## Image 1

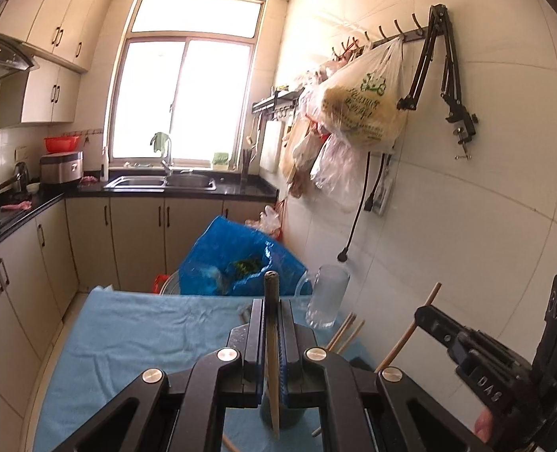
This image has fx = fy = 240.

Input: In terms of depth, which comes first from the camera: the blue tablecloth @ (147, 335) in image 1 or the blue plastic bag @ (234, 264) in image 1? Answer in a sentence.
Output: When the blue tablecloth @ (147, 335) in image 1 and the blue plastic bag @ (234, 264) in image 1 are compared by distance to the camera, the closer is the blue tablecloth.
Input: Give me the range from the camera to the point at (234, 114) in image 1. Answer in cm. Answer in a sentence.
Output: The photo places the point at (234, 114) in image 1 at a depth of 188 cm.
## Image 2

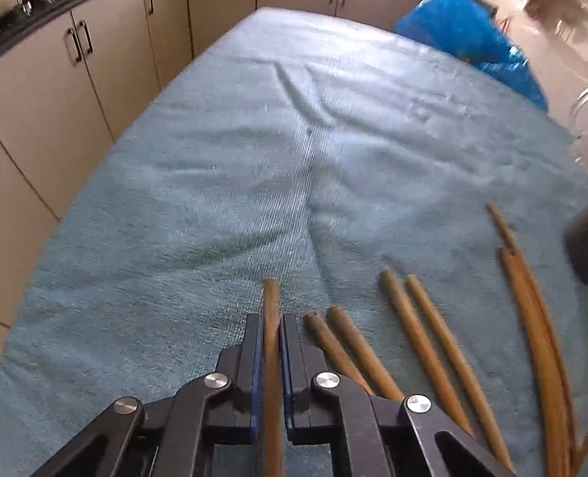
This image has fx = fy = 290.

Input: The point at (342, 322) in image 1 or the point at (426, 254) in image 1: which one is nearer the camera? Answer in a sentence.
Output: Weighing the point at (342, 322) in image 1 against the point at (426, 254) in image 1 for camera distance, the nearer is the point at (426, 254) in image 1.
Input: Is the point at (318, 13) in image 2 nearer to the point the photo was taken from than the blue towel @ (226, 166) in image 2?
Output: No
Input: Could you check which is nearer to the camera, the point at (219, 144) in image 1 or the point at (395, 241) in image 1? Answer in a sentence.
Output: Looking at the point at (219, 144) in image 1 and the point at (395, 241) in image 1, what sits nearer the lens is the point at (395, 241) in image 1.
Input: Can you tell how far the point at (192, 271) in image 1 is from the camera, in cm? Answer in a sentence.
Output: The point at (192, 271) in image 1 lies at roughly 77 cm from the camera.
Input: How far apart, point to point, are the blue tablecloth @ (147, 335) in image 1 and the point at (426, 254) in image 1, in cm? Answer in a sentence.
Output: Taking depth into account, the blue tablecloth @ (147, 335) in image 1 and the point at (426, 254) in image 1 are 67 cm apart.
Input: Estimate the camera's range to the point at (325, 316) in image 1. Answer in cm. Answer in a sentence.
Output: The point at (325, 316) in image 1 lies at roughly 58 cm from the camera.
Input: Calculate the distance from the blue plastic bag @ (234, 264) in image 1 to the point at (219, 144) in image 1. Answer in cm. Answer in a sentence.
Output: As the crow flies, the blue plastic bag @ (234, 264) in image 1 to the point at (219, 144) in image 1 is 137 cm.
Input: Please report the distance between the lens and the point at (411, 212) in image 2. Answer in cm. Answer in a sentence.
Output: The camera depth at the point at (411, 212) in image 2 is 18 cm.
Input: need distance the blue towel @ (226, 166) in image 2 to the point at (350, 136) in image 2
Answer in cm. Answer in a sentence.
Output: The straight-line distance between the blue towel @ (226, 166) in image 2 and the point at (350, 136) in image 2 is 10 cm.
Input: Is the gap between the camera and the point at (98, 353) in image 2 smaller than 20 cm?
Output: Yes
